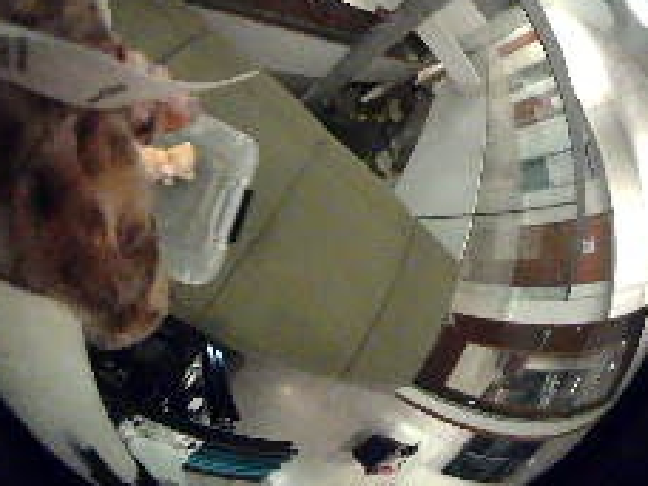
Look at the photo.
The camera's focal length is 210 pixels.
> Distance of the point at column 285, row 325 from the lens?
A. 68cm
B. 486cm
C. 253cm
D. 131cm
A
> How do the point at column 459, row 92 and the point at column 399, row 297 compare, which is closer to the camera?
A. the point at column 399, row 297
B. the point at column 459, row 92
A
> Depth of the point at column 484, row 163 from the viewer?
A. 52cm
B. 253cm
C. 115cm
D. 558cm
B
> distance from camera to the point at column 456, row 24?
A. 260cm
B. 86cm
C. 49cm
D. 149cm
A
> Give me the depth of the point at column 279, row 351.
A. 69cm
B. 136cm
A
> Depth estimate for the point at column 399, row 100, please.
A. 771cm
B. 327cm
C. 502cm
C
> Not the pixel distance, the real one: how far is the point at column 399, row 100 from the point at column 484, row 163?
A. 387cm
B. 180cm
A
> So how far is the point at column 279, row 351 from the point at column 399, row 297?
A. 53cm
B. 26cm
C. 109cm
A
